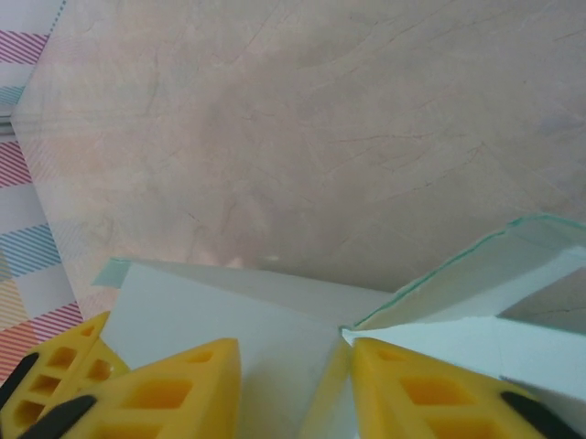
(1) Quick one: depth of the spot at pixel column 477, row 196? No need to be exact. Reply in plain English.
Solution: Somewhere near 16 cm.
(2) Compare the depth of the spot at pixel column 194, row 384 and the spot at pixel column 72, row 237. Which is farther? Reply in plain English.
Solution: The spot at pixel column 72, row 237, I'd say.
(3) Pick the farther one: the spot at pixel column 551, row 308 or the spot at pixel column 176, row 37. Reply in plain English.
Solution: The spot at pixel column 176, row 37, it's more distant.
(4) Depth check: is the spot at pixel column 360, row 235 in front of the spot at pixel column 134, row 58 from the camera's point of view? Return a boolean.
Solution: true
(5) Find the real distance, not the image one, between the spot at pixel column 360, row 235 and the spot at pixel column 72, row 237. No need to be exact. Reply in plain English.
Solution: ~56 cm
